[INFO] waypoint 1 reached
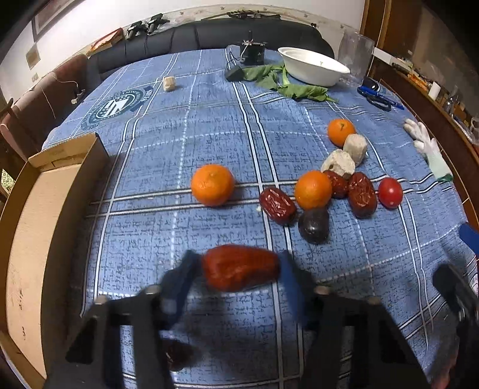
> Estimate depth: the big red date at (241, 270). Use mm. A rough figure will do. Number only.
97
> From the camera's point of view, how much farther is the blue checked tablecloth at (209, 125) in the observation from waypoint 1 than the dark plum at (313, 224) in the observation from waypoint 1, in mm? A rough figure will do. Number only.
76
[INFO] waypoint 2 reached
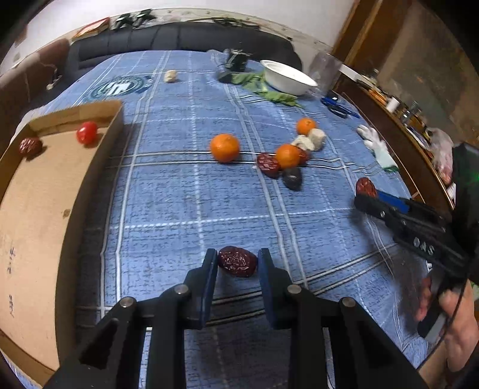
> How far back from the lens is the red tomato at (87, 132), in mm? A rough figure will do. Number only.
145
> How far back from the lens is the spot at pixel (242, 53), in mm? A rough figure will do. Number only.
354
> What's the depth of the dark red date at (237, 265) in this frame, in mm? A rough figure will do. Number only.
111
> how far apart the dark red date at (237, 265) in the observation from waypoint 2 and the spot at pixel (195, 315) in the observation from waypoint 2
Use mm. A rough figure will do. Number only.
50
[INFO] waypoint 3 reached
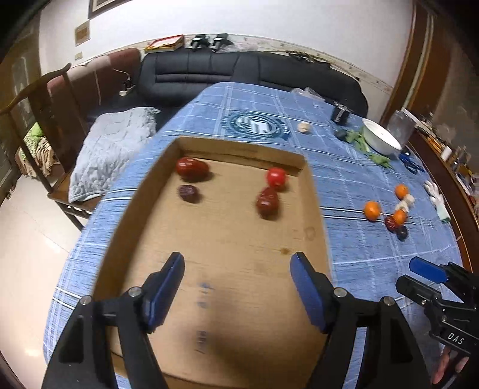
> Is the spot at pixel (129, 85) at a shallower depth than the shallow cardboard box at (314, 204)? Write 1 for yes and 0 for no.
0
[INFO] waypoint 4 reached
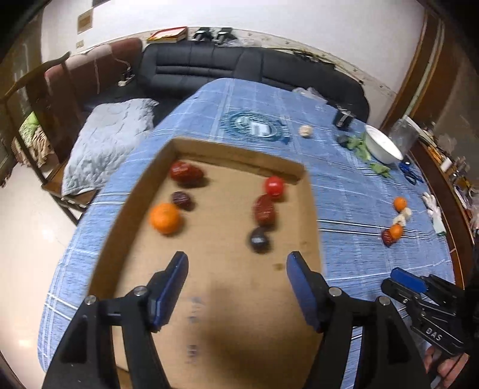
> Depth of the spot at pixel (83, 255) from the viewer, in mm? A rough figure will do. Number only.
146
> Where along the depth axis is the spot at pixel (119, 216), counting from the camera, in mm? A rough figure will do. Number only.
156
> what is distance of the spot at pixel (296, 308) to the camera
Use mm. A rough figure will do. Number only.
163
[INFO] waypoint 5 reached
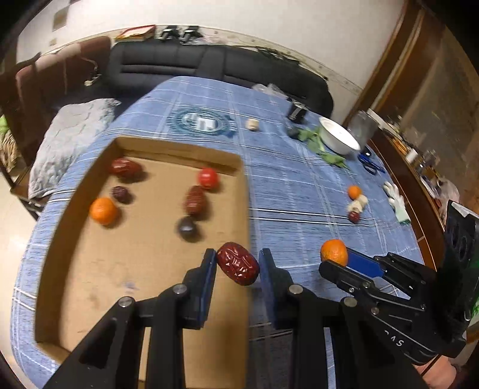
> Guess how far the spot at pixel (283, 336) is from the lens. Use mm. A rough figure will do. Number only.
161
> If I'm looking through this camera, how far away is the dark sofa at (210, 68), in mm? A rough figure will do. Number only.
971
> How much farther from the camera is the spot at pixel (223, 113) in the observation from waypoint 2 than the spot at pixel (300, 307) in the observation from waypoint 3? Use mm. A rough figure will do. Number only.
92
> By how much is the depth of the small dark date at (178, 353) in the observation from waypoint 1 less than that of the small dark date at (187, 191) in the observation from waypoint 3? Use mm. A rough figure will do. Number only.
124
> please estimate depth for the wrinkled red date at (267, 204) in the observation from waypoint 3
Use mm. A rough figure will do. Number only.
206
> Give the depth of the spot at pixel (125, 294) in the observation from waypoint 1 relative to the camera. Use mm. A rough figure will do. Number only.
105
